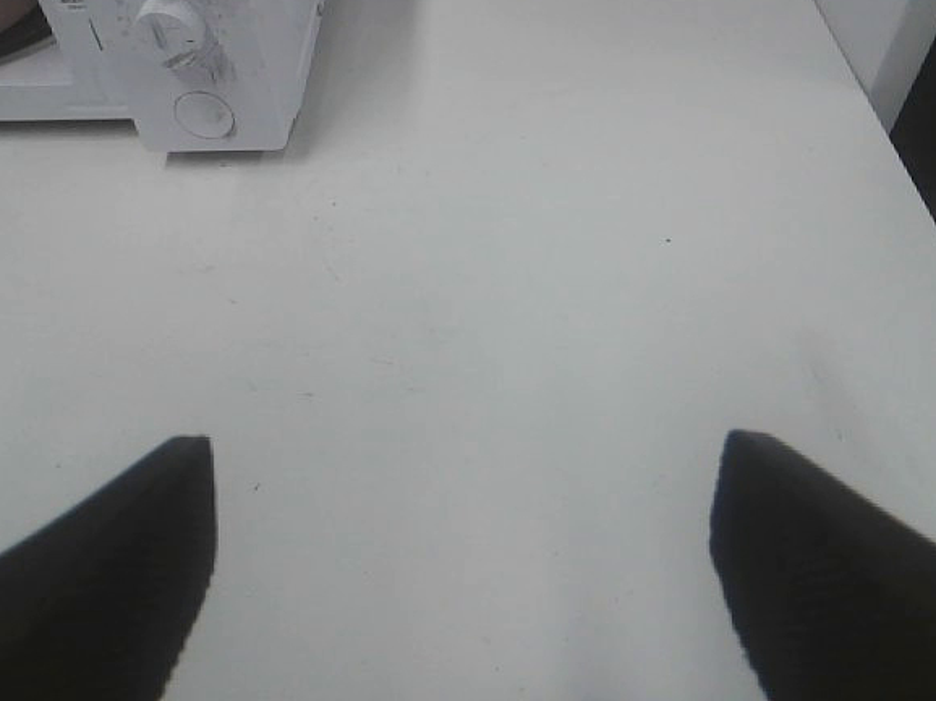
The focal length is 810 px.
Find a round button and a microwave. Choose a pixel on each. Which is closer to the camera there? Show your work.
Round button: at (203, 114), depth ≈ 50.3 cm
Microwave: at (170, 28), depth ≈ 44.0 cm
Comparison: 44.0 < 50.3
Closer to the camera: microwave
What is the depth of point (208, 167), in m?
0.540
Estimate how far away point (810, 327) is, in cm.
44.1
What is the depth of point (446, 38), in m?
0.632
